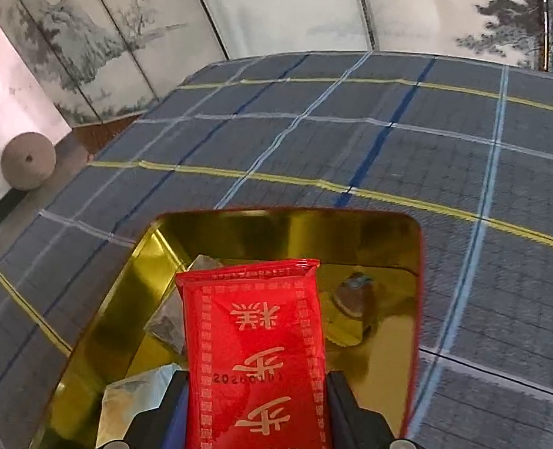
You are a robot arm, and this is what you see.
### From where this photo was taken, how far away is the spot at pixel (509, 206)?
8.6 inches

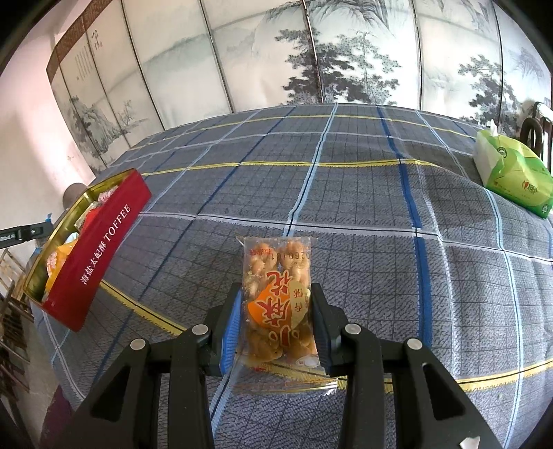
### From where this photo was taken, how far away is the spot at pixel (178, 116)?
41.3 inches

